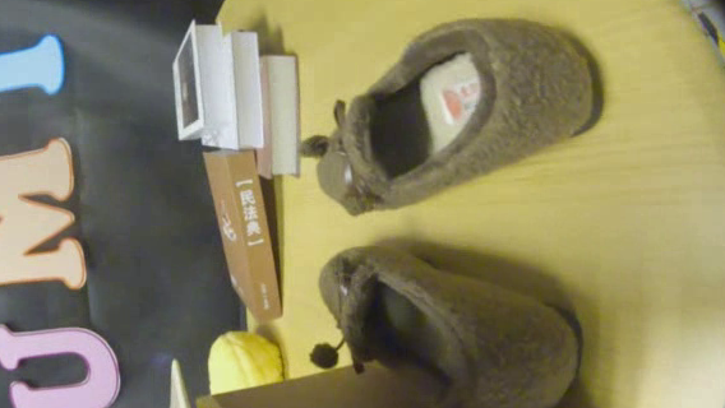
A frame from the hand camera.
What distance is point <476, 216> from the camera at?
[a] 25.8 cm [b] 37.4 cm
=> a
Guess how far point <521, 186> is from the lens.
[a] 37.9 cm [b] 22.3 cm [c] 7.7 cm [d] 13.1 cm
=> b
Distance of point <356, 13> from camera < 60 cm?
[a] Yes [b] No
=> a
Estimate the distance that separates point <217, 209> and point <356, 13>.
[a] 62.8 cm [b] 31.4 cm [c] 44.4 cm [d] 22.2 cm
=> c
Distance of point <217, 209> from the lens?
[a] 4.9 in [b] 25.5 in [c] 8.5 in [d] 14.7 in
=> b
